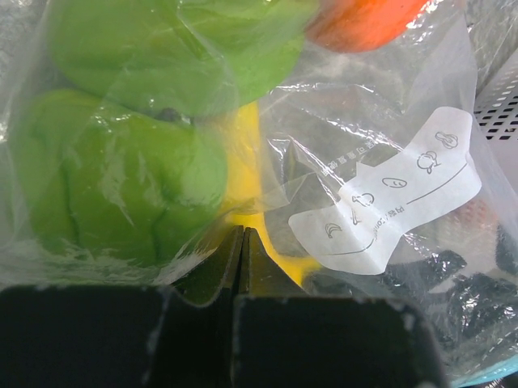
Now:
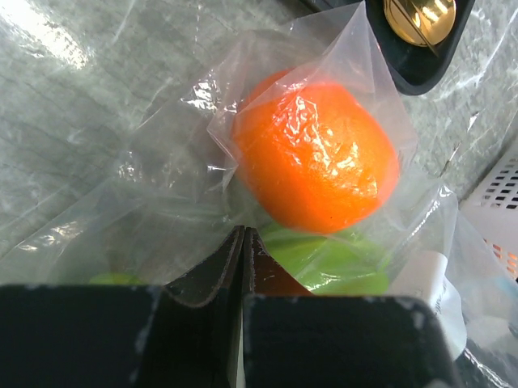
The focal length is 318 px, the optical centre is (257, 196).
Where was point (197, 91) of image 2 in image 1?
out of view
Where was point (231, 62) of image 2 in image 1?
out of view
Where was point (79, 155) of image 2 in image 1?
out of view
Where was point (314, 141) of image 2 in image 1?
out of view
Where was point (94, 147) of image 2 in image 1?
out of view
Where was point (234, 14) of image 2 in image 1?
out of view
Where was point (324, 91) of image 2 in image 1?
out of view
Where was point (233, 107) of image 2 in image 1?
out of view
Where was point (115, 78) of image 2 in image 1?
out of view
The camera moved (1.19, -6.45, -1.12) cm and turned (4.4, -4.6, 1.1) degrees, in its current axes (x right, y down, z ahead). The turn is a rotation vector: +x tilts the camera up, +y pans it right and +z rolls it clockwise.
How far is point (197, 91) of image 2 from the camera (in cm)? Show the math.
In image 1: out of view, so can't triangulate
Depth by eye: about 14.6 cm
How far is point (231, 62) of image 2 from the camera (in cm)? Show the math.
In image 1: out of view, so can't triangulate
Depth by eye: about 15.1 cm
